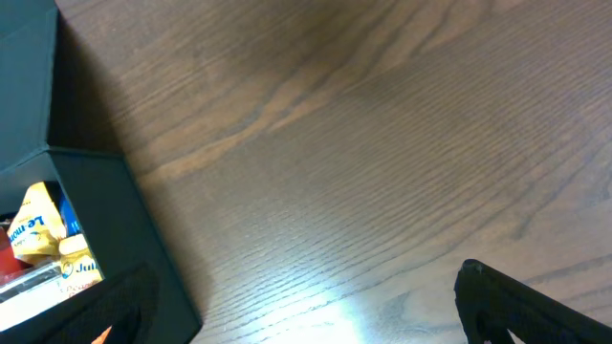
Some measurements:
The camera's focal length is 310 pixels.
Viewed in portrait after a clockwise quarter-turn, does the dark box @ (92, 175) lie toward the top or bottom?
top

If the hand sits mid-frame, which side of it, right or left, has more room to spare because of the packet @ (36, 229)?
right

